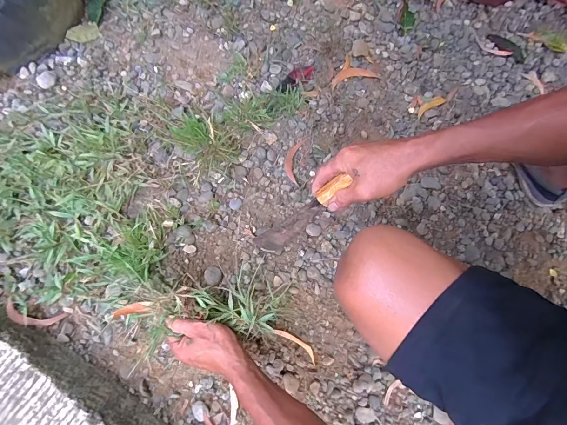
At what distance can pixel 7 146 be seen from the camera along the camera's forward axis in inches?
24.42

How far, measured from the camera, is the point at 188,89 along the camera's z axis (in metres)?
0.733

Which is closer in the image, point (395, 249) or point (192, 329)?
point (395, 249)

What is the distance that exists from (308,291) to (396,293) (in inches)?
11.76

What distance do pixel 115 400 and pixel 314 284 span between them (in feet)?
1.205

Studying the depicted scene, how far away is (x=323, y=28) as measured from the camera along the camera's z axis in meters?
0.800

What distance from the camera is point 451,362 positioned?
30.1 cm

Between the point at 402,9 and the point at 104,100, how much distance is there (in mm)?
766

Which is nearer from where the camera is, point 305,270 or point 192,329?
point 192,329

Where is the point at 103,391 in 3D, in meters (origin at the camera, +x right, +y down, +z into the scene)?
(-0.280, 0.281, 0.531)

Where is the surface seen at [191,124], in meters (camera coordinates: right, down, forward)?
(-0.177, -0.172, 0.646)

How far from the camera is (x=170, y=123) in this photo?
2.174 feet

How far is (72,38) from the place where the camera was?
744mm

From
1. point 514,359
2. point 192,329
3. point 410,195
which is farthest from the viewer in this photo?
point 410,195

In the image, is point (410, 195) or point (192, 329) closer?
point (192, 329)

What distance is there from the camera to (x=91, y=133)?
0.633 meters

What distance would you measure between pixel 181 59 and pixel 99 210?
388 millimetres

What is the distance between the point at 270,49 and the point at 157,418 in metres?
0.767

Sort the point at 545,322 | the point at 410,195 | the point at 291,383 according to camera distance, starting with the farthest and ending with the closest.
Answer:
the point at 410,195 > the point at 291,383 > the point at 545,322

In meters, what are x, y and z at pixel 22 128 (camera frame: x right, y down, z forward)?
(-0.484, -0.157, 0.642)

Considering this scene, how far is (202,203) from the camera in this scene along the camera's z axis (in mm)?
640

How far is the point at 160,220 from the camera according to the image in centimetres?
60.2

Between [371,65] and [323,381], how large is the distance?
0.720m
